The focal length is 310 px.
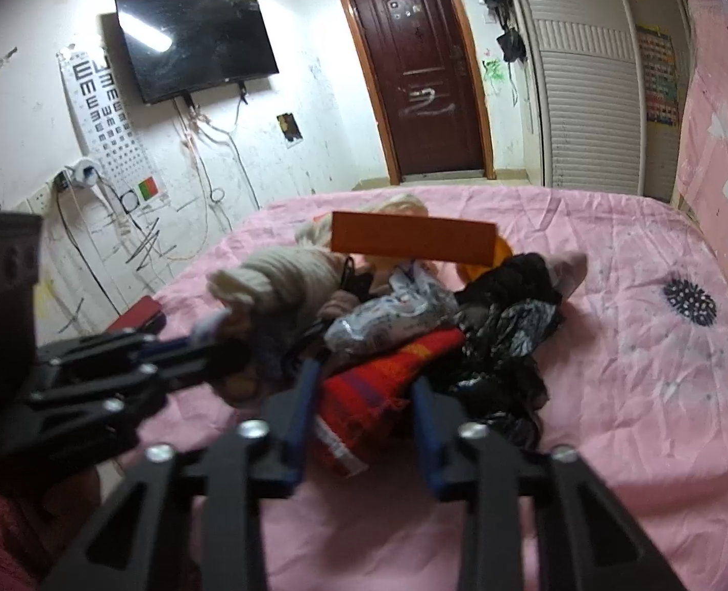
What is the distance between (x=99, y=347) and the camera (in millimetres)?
129

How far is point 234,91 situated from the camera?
124.5 cm

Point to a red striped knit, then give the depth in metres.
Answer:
(382,384), 0.109 metres

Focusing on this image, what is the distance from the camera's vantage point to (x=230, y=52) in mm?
1086

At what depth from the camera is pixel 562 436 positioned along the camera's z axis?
0.109 meters

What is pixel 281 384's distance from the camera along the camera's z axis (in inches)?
6.11

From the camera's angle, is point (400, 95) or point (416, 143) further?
point (416, 143)

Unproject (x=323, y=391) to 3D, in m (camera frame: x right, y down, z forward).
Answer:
(-0.016, 0.038, 0.120)

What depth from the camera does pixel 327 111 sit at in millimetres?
2151

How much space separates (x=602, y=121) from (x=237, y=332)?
2.154 meters

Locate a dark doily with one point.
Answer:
(690, 300)

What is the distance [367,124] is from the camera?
236.6cm

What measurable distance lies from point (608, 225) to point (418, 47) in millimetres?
2546

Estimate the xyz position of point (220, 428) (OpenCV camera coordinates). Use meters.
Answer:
(-0.083, 0.077, 0.156)

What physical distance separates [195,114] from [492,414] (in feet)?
4.844

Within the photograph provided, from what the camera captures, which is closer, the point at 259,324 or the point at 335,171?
the point at 259,324

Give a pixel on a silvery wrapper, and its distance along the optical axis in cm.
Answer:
(392,312), 13.0 cm

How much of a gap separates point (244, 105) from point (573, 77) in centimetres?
185.5

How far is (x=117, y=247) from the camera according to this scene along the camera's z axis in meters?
0.812

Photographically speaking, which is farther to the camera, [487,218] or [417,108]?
[417,108]
